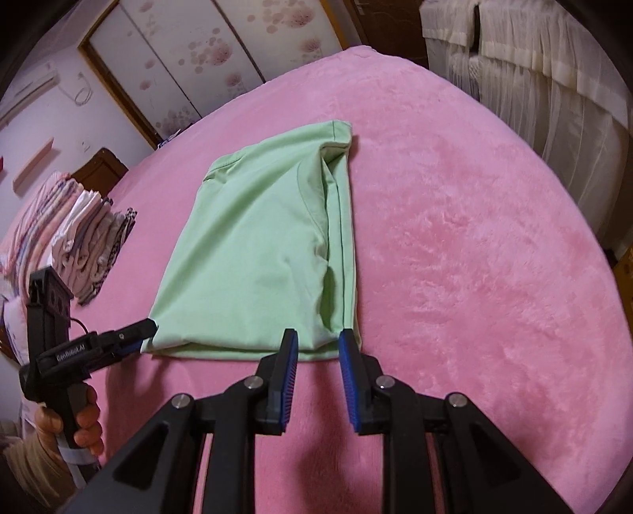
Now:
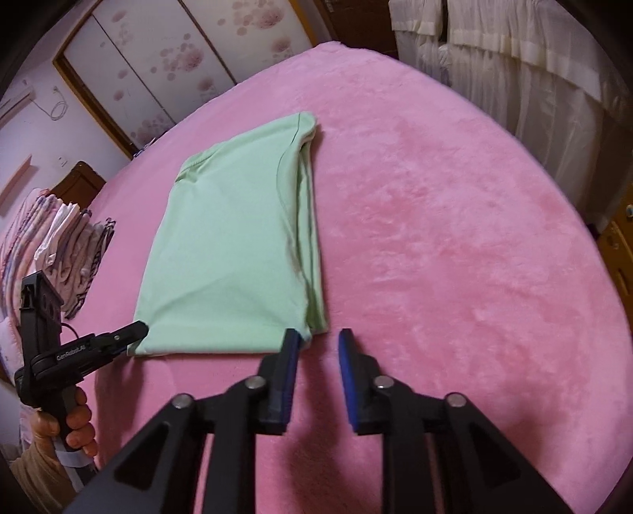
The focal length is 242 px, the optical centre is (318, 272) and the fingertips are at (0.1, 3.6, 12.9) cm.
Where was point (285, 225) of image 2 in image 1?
[315, 236]
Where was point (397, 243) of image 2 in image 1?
[437, 274]
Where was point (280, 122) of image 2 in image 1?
[313, 129]
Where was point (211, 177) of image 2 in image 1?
[240, 180]
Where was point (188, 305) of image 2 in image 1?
[208, 306]
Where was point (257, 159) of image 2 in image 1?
[289, 165]
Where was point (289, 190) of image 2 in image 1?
[320, 200]
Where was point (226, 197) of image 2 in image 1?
[258, 203]
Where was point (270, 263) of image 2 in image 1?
[296, 271]
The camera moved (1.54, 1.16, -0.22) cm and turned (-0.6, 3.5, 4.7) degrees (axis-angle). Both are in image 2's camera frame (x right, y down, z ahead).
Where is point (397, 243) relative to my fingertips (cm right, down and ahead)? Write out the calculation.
In image 1: (437, 274)
Lens distortion: too large to triangulate
Estimated depth ≈ 14.0 cm
Right of the camera ≈ 4.8 cm
Down from the camera ≈ -1.7 cm
From the fingertips = (right, down, depth) − fingertips = (4.8, -1.7, 14.0) − (0.1, 3.6, 12.9) = (4.7, -5.3, 1.1) cm
Would closing now pinch that exact spot? no
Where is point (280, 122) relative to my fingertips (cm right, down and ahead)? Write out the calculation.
In image 1: (313, 129)
Lens distortion: too large to triangulate
Estimated depth ≈ 25.9 cm
Right of the camera ≈ -4.7 cm
Down from the camera ≈ -18.8 cm
From the fingertips = (right, down, depth) − fingertips = (-4.7, -18.8, 25.9) − (0.1, 3.6, 12.9) = (-4.8, -22.4, 13.0) cm
Would closing now pinch that exact spot? no
